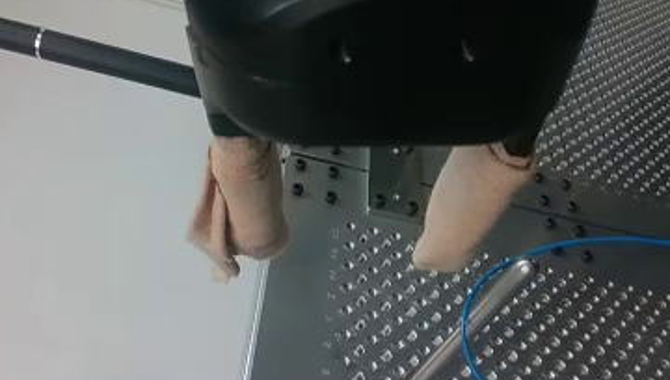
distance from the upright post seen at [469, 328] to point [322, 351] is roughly 4.6in
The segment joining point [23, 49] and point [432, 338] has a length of 18.7in.
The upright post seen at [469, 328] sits 12.5in from the camera.
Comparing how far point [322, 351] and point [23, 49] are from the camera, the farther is point [23, 49].
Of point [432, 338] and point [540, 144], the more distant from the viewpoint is point [540, 144].
